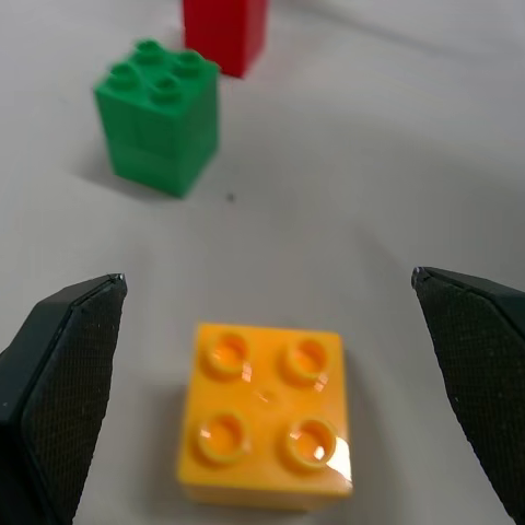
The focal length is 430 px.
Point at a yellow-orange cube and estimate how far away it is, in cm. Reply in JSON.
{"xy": [269, 416], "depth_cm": 8.9}
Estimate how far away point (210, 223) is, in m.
0.155
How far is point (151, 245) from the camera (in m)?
0.150
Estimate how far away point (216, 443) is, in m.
0.085
